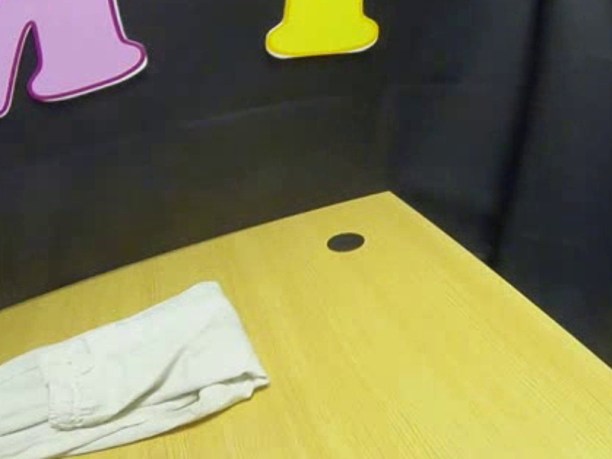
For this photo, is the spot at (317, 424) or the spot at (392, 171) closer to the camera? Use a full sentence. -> Of the spot at (317, 424) and the spot at (392, 171), nearest the camera position is the spot at (317, 424).
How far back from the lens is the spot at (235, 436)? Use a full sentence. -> From the viewpoint of this photo, the spot at (235, 436) is 16.0 inches away.
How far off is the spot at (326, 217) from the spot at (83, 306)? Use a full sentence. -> The vector from the spot at (83, 306) to the spot at (326, 217) has a length of 17.2 inches.
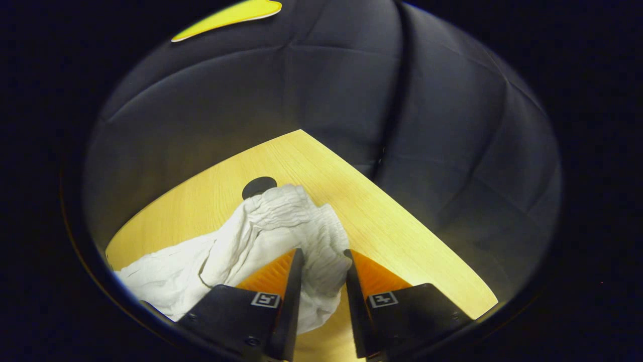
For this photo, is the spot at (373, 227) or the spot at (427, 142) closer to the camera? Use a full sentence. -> Of the spot at (373, 227) and the spot at (427, 142), nearest the camera position is the spot at (373, 227).
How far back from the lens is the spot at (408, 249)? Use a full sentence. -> From the viewpoint of this photo, the spot at (408, 249) is 6.6 inches away.
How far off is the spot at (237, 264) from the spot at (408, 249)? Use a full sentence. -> The vector from the spot at (408, 249) to the spot at (237, 264) has a length of 8.1 inches.
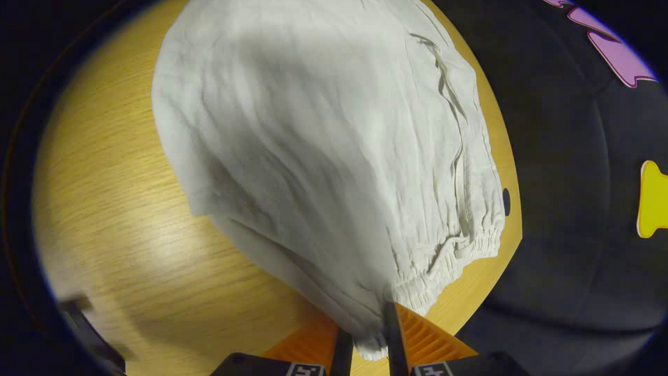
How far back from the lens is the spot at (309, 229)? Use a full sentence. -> From the viewpoint of this photo, the spot at (309, 229) is 4.5 inches away.
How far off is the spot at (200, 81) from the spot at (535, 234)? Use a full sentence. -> The vector from the spot at (535, 234) to the spot at (200, 81) has a length of 24.4 inches.
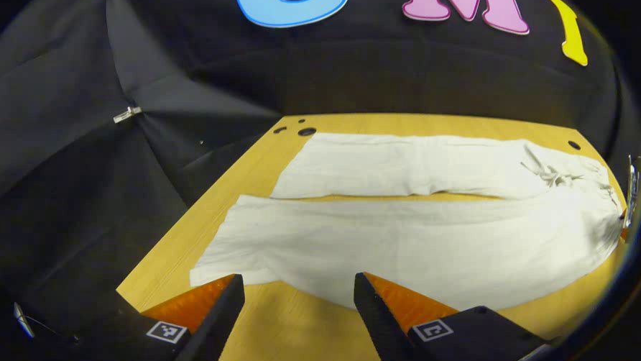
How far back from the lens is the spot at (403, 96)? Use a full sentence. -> From the viewpoint of this photo, the spot at (403, 96) is 22.8 inches away.
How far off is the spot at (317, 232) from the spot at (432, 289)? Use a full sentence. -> The vector from the spot at (432, 289) to the spot at (317, 232) has a length of 7.5 inches.
